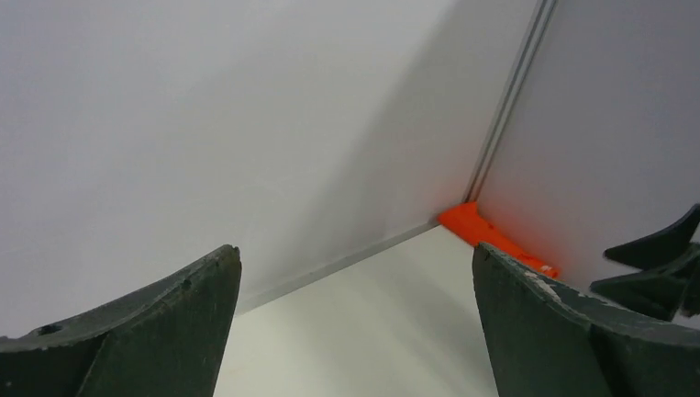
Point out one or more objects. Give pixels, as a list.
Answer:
- orange cloth (492, 236)

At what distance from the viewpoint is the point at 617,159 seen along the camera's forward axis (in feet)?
2.531

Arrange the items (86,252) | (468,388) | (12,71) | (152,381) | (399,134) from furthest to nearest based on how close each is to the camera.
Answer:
(399,134), (468,388), (86,252), (12,71), (152,381)

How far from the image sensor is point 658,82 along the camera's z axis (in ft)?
2.260

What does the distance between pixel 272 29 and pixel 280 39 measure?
17 millimetres

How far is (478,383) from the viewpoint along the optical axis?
652 mm

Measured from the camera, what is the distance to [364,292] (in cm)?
77.9

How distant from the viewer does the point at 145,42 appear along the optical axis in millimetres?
418

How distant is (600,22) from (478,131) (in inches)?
12.42

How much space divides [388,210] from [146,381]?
0.802 metres

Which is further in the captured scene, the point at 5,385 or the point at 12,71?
the point at 12,71

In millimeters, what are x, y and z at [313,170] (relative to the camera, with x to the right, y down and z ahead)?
(-61, -47, 666)

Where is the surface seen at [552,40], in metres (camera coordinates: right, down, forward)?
(0.423, -0.328, 0.811)

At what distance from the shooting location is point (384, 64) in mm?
640

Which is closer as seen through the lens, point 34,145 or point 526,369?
point 526,369

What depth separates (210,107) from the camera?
50.0 cm

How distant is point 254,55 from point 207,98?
0.260ft

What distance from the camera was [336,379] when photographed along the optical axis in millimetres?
624
